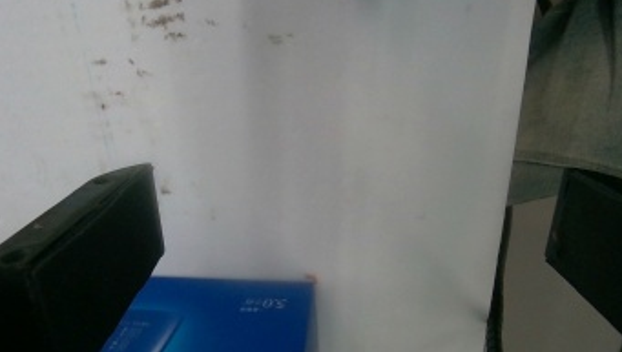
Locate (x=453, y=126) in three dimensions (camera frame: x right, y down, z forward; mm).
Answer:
(98, -34, 271)

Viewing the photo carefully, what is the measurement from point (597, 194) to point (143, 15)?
0.896 feet

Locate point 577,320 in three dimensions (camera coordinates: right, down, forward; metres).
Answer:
(0.719, 0.389, 1.066)

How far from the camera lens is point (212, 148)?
292 millimetres

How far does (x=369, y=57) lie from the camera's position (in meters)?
0.259

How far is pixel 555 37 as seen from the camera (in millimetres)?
383

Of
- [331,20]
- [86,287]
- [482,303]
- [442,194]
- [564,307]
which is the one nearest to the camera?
[86,287]

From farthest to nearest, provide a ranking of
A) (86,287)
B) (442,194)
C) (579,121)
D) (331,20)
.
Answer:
(579,121)
(442,194)
(331,20)
(86,287)

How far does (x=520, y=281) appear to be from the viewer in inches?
40.79

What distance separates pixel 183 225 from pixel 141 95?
0.105 m

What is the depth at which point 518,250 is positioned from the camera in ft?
3.293

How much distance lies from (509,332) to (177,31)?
1181 mm

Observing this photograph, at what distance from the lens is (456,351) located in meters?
0.342

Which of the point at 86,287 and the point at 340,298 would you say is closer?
the point at 86,287

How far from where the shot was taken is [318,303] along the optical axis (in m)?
0.336

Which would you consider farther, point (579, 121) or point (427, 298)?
point (579, 121)

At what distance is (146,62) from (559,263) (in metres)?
0.269

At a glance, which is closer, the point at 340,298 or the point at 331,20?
the point at 331,20

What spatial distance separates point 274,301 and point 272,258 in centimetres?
3.5

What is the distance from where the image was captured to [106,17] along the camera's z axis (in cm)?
26.4

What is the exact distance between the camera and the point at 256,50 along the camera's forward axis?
0.263 meters

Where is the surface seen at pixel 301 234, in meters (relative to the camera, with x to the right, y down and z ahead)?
(-0.007, 0.046, 0.312)

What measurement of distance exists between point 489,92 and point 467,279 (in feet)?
0.488
